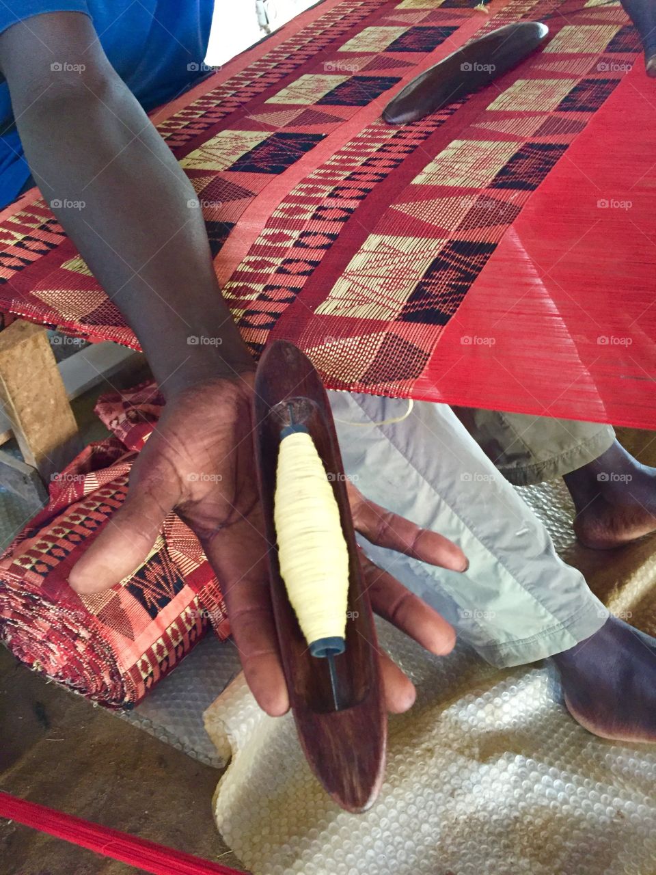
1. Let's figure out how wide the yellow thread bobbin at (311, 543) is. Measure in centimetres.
3.7 centimetres
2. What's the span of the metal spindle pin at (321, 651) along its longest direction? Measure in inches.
It comes to about 6.6 inches.
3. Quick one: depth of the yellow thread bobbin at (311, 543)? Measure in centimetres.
Estimated at 64.1 centimetres.
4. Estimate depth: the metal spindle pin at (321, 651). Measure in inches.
Maybe 24.1 inches.
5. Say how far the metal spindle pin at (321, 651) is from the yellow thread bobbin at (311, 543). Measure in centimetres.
I get 6.3 centimetres.
